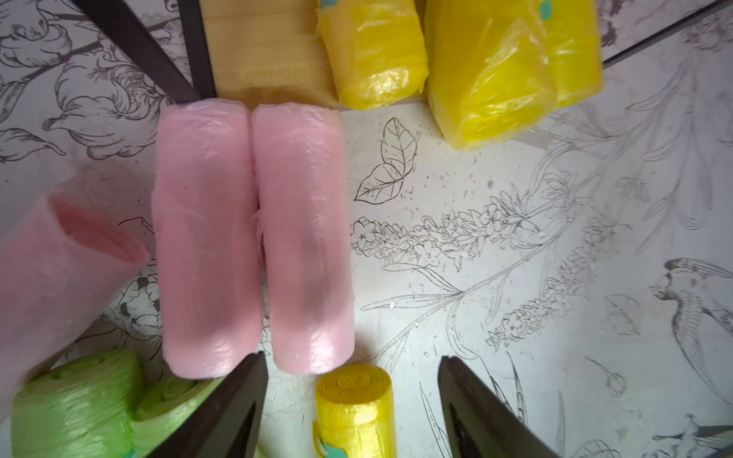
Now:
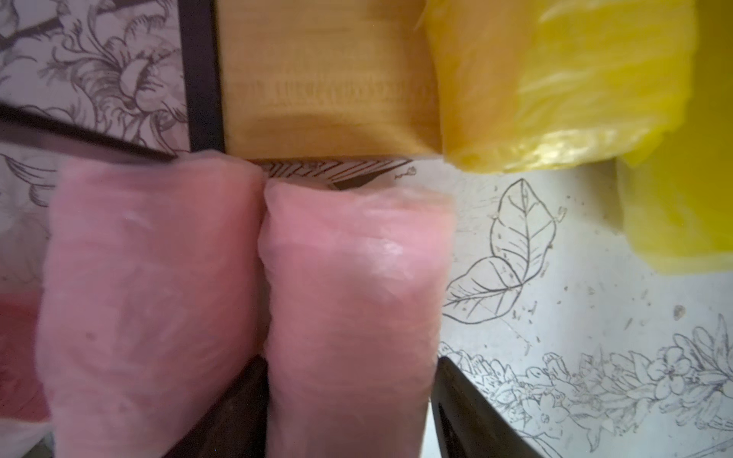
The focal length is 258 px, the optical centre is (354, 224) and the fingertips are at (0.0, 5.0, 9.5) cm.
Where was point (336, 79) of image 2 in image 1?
[280, 68]
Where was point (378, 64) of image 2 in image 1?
[303, 58]
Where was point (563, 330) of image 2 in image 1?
[430, 202]
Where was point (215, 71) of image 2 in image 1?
[209, 67]
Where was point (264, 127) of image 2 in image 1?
[241, 96]
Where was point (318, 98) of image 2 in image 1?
[270, 78]
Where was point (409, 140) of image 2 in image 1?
[326, 98]
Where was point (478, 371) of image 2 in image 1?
[386, 232]
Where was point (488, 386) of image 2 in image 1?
[393, 240]
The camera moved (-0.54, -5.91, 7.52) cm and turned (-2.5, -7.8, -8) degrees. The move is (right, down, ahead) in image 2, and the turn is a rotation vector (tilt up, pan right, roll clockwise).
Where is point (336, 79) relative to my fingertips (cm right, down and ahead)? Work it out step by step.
Same point in image 1: (280, 68)
Lens distortion: small, but non-square pixels can throw off triangulation
Depth by eye ≈ 9.3 cm
Right of the camera ≈ -0.6 cm
Down from the camera ≈ -4.9 cm
From the fingertips = (right, down, depth) - fingertips = (-0.6, -4.9, 9.3) - (0.0, 5.0, 9.5) = (-0.6, -9.9, -0.2) cm
Would the fingertips close on that exact spot? no
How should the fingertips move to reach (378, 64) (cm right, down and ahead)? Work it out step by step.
Same point in image 1: (303, 58)
Lens distortion: small, but non-square pixels can throw off triangulation
Depth by eye ≈ 9.3 cm
Right of the camera ≈ 0.9 cm
Down from the camera ≈ -5.5 cm
From the fingertips = (right, down, depth) - fingertips = (0.9, -5.5, 9.3) - (0.0, 5.0, 9.5) = (0.9, -10.5, -0.2) cm
Would the fingertips close on that exact spot? no
